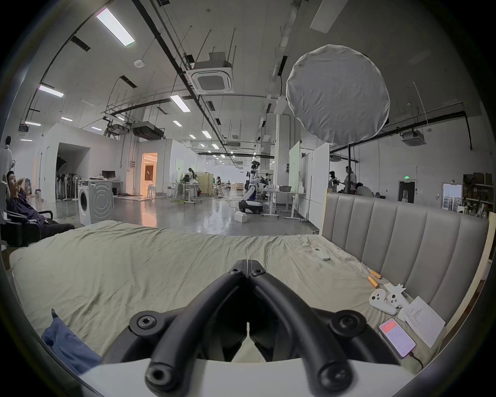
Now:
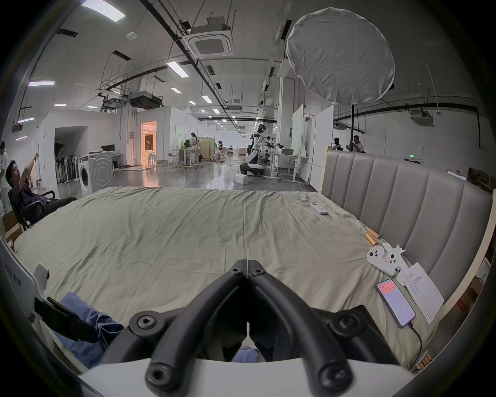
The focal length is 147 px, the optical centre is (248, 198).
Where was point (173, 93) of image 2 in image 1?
[175, 126]
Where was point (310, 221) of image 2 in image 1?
[313, 269]
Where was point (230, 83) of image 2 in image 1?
[229, 119]
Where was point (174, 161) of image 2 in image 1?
[173, 194]
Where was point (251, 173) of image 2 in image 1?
[250, 210]
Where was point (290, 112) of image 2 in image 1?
[286, 148]
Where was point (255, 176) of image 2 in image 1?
[253, 213]
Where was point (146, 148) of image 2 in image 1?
[146, 178]
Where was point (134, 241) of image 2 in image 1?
[140, 292]
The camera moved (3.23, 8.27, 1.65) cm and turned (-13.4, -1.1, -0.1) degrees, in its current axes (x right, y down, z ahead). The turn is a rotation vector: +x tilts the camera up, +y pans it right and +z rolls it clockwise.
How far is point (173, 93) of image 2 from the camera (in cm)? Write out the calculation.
Same point in image 1: (175, 126)
Lens distortion: too large to triangulate
Depth by eye ≈ 577.3 cm
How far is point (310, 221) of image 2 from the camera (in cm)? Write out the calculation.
Same point in image 1: (313, 269)
Lens distortion: too large to triangulate
Depth by eye ≈ 62.9 cm
